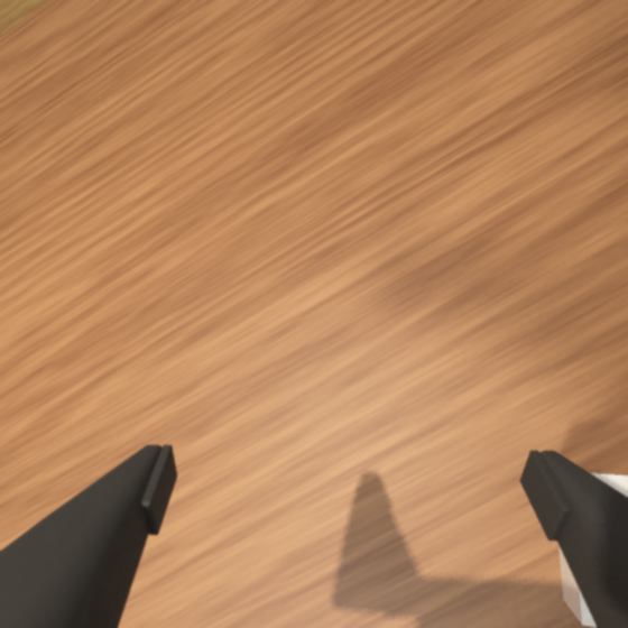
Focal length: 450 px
Q: Ignoring left-right and up-down, how far ahead of the fingers along the gripper's pointing direction is pixel (248, 611) in meters?
A: 0.04 m.
Q: how far r the fingers from pixel (485, 357)
(in meters)
A: 0.14 m.
Q: What direction, left or right, puts the gripper in line with pixel (303, 171)?
A: Left.
Q: Estimate how much forward motion is left before the fingertips draw level with pixel (303, 171). (in meters)
A: 0.21 m.
